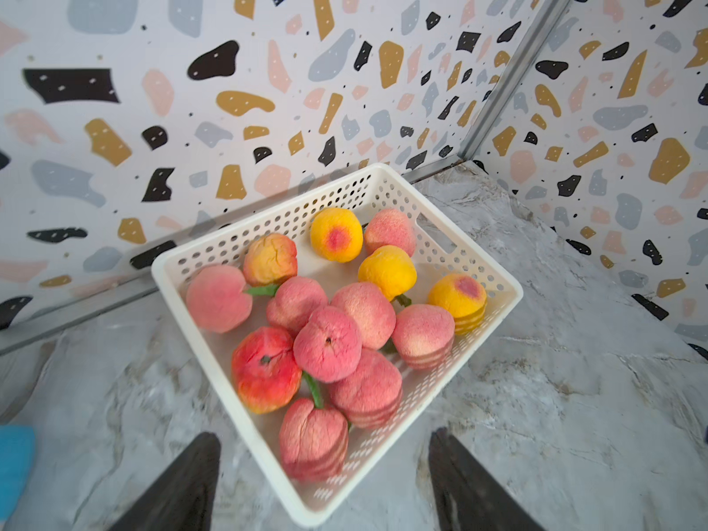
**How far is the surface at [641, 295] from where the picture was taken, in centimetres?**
59.8

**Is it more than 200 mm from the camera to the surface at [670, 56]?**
Yes

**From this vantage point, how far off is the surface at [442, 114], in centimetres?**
57.1

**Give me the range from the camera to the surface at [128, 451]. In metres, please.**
0.246

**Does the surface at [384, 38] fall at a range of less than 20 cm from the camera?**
No

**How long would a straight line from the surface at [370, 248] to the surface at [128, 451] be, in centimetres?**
33.5

